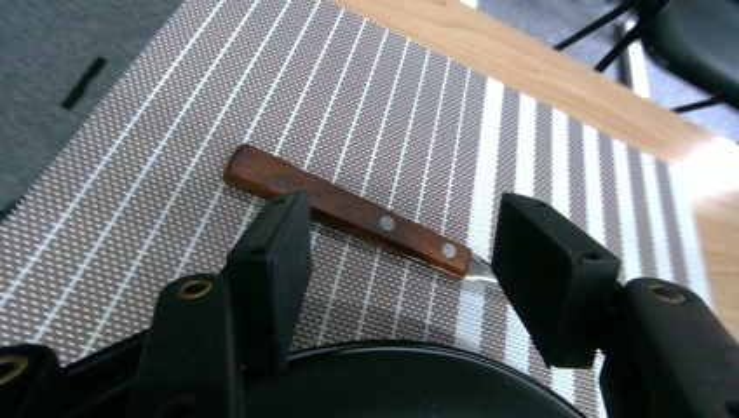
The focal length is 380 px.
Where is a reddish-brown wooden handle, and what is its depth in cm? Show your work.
Pixel: (260, 175)
Endpoints: (230, 161), (467, 259)
Size in pixels = sqrt((467 - 230)**2 + (259 - 161)**2) = 256 px
Physical size ~ 9.7 cm
Distance from the camera = focal length * physical size / size in pixels = 380 * 9.7 / 256 = 14.4 cm
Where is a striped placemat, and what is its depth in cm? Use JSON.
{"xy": [281, 75], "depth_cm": 16.9}
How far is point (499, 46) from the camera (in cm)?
23.4
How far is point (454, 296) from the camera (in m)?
0.151
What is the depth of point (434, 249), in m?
0.147
